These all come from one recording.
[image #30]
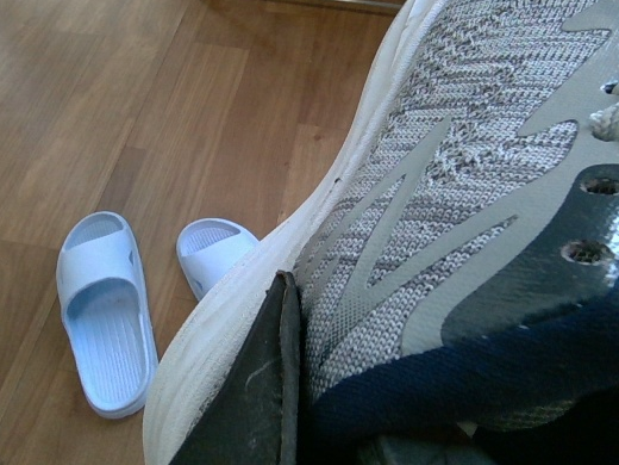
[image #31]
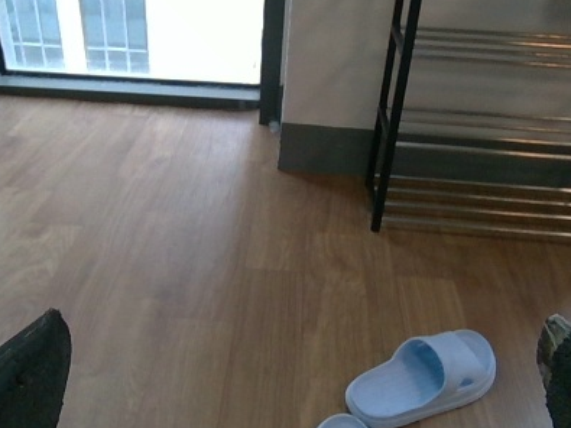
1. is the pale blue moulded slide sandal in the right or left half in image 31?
right
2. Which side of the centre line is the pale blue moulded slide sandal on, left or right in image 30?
left
